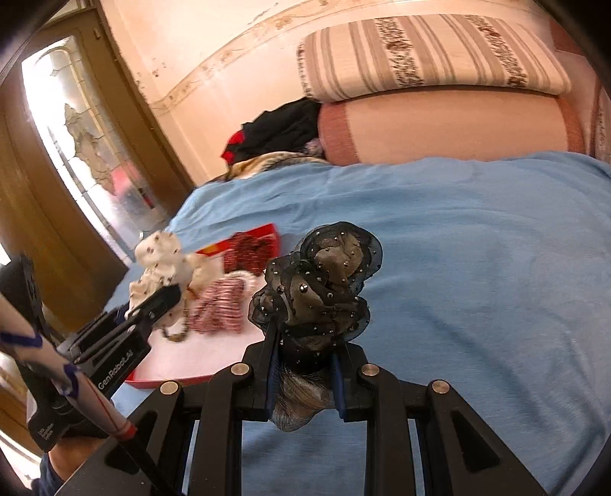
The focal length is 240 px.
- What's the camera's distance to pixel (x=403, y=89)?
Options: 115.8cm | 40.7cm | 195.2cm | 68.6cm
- 40.7cm
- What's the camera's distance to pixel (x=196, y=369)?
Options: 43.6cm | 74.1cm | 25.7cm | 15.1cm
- 25.7cm
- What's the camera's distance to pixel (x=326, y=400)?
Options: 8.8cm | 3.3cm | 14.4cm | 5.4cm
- 8.8cm
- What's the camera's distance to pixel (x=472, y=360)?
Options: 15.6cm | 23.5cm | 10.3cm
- 15.6cm
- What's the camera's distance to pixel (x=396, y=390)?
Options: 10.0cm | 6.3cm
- 6.3cm
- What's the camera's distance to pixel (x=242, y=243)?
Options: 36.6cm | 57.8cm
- 36.6cm
